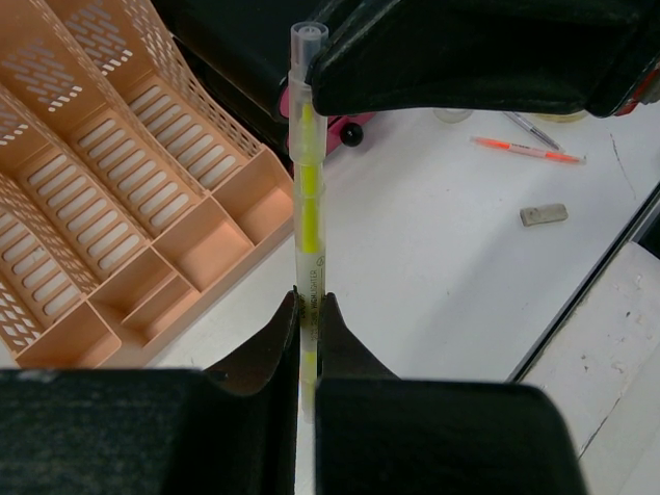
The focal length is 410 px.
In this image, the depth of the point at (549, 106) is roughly 111 mm.
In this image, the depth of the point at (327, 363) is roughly 82 mm.
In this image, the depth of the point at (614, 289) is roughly 481 mm.
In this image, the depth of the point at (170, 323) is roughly 435 mm.
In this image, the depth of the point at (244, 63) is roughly 386 mm.
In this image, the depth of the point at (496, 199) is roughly 526 mm.
